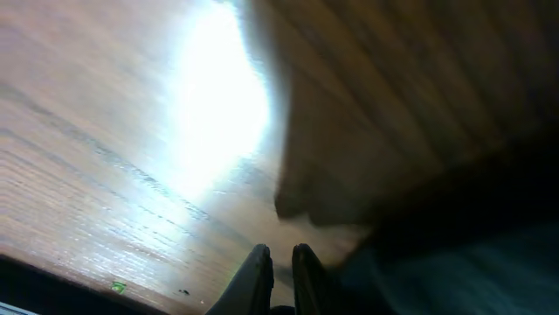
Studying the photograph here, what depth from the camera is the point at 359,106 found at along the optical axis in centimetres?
7.1

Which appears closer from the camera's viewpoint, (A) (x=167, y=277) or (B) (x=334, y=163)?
(B) (x=334, y=163)

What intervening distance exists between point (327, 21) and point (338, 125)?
0.026 m

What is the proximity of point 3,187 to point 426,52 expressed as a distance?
6.32 inches

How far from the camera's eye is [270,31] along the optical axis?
62 millimetres

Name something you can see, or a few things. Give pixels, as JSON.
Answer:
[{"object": "dark shirt", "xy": [454, 262]}]

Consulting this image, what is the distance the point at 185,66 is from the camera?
7.0 centimetres

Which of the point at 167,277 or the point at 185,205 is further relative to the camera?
the point at 167,277

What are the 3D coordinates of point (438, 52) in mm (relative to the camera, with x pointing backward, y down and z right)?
(-60, -22, 34)

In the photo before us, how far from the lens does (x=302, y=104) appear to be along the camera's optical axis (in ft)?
0.239

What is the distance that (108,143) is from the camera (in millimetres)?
91

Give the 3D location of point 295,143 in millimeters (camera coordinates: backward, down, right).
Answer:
(-81, -4, 4)

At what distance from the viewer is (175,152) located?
0.296ft

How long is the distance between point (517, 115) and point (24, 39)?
12.3cm

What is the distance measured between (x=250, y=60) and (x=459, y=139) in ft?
0.188

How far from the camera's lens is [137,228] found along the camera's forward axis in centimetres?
12.4

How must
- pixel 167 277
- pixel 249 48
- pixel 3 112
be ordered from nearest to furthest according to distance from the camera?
pixel 249 48
pixel 3 112
pixel 167 277

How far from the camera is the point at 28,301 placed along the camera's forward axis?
0.547ft
